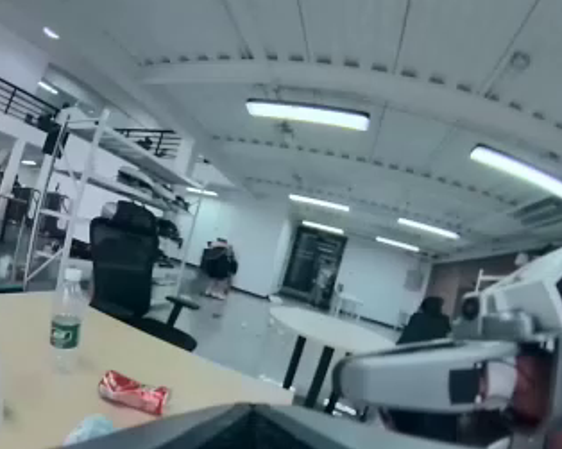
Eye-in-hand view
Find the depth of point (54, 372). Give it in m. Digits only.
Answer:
0.395
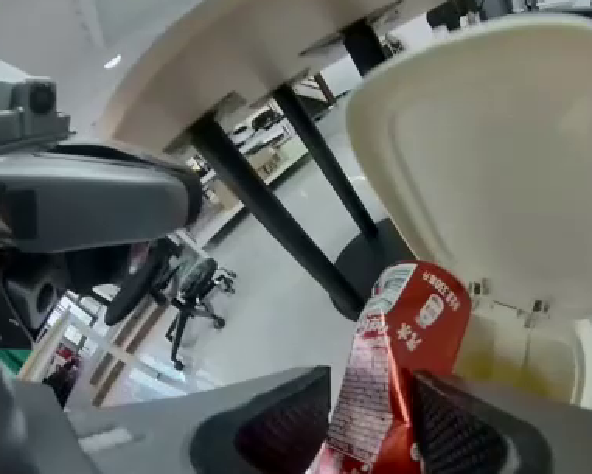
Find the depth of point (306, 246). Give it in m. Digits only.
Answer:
0.610
